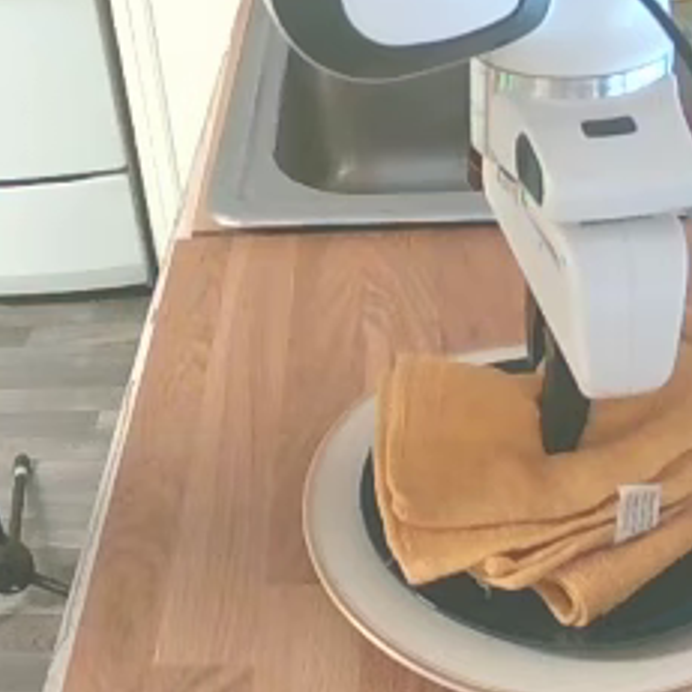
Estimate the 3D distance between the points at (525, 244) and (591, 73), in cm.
11.5
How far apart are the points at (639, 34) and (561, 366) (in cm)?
17.5
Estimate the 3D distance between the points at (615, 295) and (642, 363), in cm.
3.3
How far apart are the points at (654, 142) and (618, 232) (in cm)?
3.9
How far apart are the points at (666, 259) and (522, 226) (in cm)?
11.3
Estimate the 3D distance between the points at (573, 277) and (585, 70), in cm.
8.4
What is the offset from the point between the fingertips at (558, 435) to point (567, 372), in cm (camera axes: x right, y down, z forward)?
-0.7, -3.9, -4.2
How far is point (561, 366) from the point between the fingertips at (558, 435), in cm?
6.2
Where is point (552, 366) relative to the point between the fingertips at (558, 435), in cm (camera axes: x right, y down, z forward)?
-1.5, -4.2, -4.5
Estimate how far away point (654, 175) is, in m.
0.45
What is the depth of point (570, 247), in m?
0.46
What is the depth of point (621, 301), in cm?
45.6
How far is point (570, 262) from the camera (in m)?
0.46
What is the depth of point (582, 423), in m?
0.59
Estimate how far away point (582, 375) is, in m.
0.47
